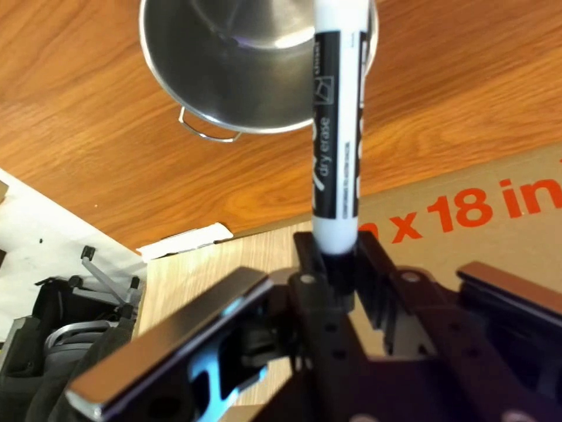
| the surface at (x=76, y=258) or the marker at (x=338, y=122) nearer camera | The marker at (x=338, y=122) |
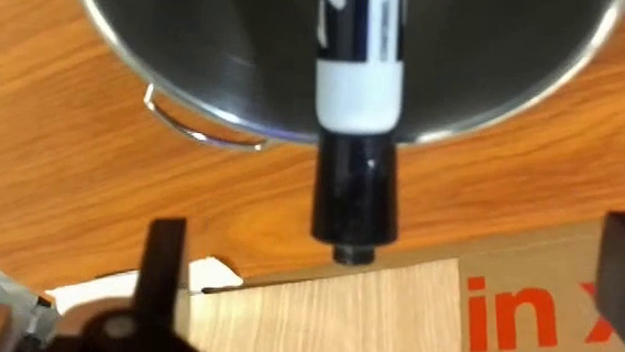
| the surface at (x=65, y=281) or the surface at (x=555, y=15) nearer camera | The surface at (x=555, y=15) |
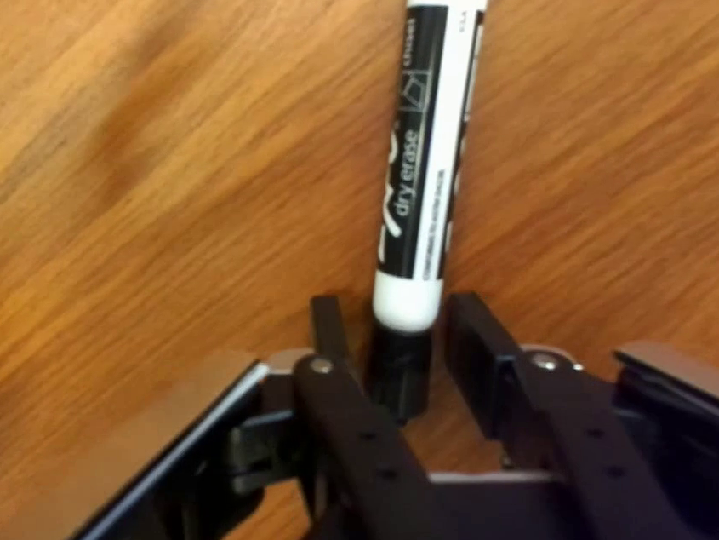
| the surface at (x=632, y=76) or the surface at (x=369, y=372) nearer camera | The surface at (x=369, y=372) |
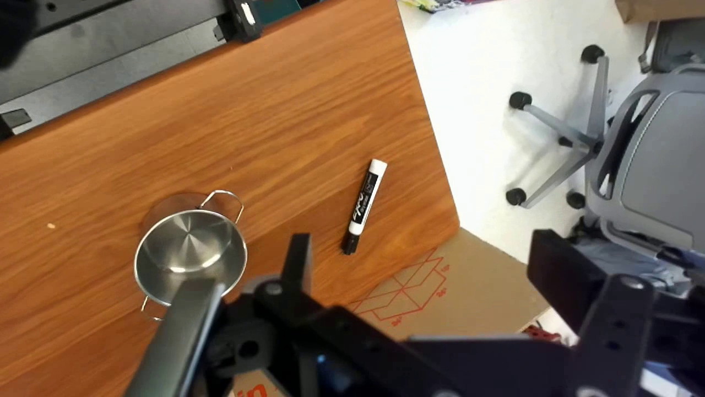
| the cardboard at (x=473, y=289) or the pot at (x=189, y=253) nearer camera | The pot |
